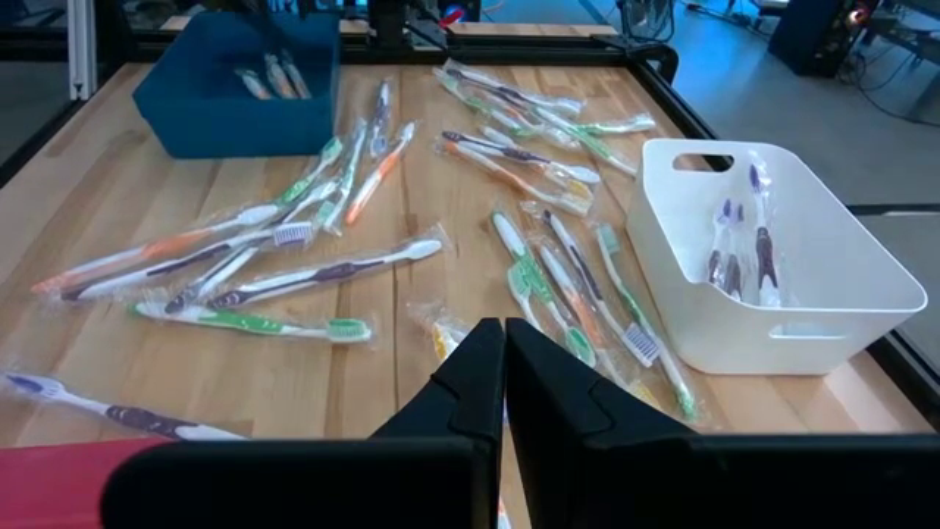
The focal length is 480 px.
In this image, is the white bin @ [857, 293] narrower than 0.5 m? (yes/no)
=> yes
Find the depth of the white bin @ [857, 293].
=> The camera is 0.326 m from the white bin @ [857, 293].
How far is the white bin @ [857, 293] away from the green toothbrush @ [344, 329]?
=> Just about 0.356 m.
